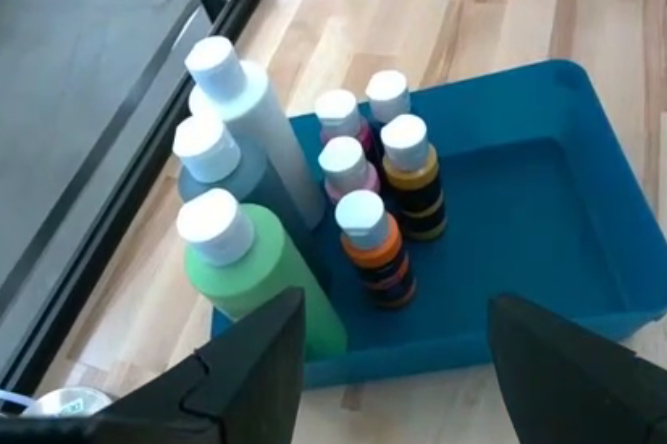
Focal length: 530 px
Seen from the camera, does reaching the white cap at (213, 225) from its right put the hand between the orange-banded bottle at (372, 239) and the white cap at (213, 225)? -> yes
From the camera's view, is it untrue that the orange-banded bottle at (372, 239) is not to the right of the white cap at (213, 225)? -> yes
